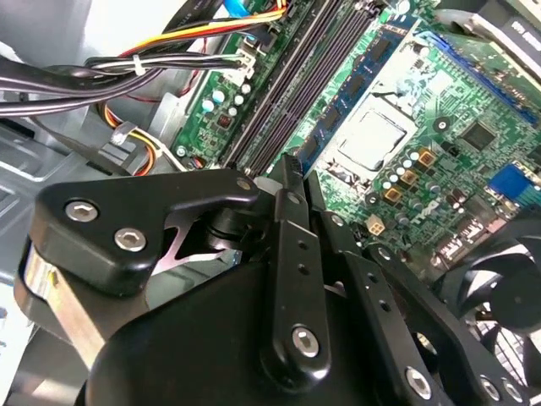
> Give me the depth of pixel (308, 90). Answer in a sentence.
The scene depth at pixel (308, 90) is 0.22 m.
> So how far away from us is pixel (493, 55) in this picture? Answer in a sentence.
Pixel (493, 55) lies at roughly 0.15 m from the camera.
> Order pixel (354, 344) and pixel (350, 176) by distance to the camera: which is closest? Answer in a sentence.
From the camera's viewpoint, the closer of pixel (354, 344) and pixel (350, 176) is pixel (354, 344).
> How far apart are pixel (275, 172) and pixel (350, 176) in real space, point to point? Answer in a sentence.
From pixel (275, 172) to pixel (350, 176) it is 0.12 m.
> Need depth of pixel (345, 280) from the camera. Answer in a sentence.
The z-distance from the camera to pixel (345, 280) is 0.10 m.
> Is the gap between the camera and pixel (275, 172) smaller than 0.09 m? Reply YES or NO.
NO.
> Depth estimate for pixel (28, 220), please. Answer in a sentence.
Pixel (28, 220) appears at a camera distance of 0.14 m.
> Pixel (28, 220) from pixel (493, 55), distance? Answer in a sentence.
The actual distance between pixel (28, 220) and pixel (493, 55) is close to 0.22 m.
